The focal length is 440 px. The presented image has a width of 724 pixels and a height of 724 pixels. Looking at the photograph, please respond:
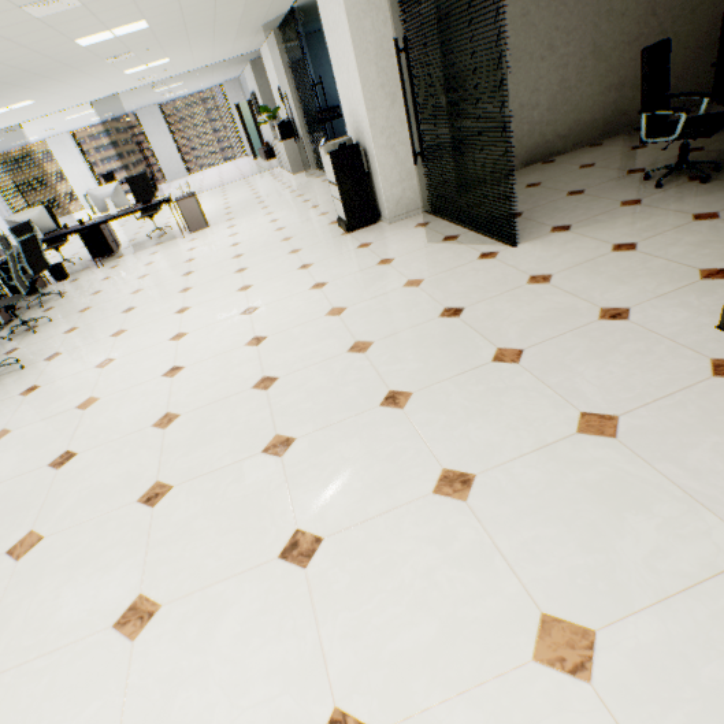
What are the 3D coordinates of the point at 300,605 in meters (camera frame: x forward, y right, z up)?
(1.69, -0.25, -0.96)

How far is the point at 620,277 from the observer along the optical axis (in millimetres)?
3206

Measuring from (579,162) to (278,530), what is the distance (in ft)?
19.9

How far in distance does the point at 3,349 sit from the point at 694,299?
7160 mm

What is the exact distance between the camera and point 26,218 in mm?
7634

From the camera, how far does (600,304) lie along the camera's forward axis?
2.97 m

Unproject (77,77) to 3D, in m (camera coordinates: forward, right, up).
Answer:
(8.31, -5.40, 5.37)

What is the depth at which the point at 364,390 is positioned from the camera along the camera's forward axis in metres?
2.80

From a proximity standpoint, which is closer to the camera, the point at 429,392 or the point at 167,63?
the point at 429,392

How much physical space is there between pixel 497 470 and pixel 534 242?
277 cm

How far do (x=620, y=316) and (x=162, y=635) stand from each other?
3.00m

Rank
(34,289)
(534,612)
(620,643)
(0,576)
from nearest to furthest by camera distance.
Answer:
(620,643) → (534,612) → (0,576) → (34,289)

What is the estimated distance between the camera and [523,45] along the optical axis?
224 inches

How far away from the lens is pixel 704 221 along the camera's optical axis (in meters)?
3.62

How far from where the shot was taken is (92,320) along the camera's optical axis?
18.1 ft

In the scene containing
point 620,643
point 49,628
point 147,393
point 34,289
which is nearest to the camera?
point 620,643

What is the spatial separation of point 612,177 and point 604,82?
2114 mm

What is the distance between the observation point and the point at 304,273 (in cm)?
500

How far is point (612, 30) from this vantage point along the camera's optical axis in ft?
19.5

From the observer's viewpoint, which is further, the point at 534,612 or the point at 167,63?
the point at 167,63

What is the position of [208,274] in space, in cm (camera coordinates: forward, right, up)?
(595, -210, 118)

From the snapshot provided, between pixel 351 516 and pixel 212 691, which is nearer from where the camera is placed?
pixel 212 691

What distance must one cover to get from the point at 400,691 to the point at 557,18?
23.6 feet
